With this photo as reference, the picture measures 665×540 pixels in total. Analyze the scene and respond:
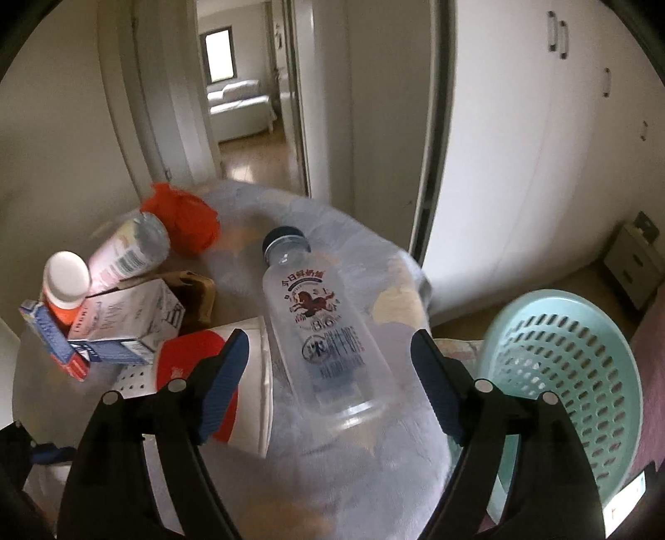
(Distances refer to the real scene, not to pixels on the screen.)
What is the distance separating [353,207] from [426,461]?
43.38 inches

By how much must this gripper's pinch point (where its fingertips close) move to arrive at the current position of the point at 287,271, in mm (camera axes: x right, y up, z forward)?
(-31, 35, 37)

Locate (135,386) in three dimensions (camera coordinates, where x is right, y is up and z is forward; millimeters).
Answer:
(-151, -90, 137)

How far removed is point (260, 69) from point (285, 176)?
3204 mm

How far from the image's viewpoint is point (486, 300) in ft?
2.986

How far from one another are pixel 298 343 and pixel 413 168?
0.491 metres

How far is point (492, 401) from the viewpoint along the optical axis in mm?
62

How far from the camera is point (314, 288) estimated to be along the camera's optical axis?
15.3 centimetres

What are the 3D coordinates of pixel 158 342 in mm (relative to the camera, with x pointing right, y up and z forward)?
(-120, -50, 141)

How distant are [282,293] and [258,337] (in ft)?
0.143

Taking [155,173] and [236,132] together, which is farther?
[236,132]

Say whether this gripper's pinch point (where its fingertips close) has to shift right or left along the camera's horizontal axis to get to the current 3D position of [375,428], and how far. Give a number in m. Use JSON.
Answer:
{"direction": "right", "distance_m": 0.025}

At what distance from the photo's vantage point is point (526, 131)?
39.1 cm

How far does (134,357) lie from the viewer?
0.140m

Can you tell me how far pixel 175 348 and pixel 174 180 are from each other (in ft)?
7.691

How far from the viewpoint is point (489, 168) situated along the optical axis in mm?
447

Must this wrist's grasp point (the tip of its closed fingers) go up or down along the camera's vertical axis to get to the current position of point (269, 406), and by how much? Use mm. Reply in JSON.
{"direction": "down", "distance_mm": 51}

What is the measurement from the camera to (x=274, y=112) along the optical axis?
3.205m

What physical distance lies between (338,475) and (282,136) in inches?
134.88

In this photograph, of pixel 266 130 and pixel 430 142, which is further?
pixel 266 130

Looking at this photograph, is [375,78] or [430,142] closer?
[430,142]

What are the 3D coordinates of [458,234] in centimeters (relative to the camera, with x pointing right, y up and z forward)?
(30.9, 8.6, 57.1)

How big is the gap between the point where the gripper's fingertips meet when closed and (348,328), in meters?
0.012

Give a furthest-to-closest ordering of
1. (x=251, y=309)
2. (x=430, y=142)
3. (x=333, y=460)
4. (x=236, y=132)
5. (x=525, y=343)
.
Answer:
(x=236, y=132)
(x=430, y=142)
(x=525, y=343)
(x=251, y=309)
(x=333, y=460)

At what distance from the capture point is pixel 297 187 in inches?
77.10

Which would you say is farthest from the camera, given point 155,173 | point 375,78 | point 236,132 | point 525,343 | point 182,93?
point 236,132

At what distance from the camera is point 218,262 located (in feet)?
0.770
